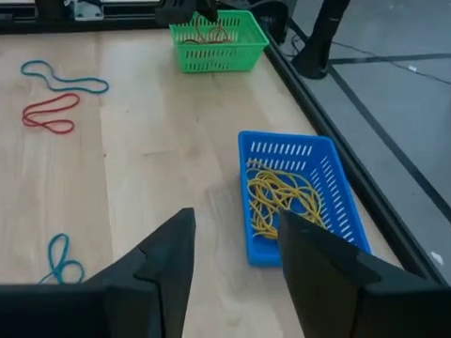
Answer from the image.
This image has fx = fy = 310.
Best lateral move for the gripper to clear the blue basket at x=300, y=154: left.
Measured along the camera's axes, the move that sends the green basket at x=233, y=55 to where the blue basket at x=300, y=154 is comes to 2.8 in to the right, 6.5 in down and 4.5 in back.
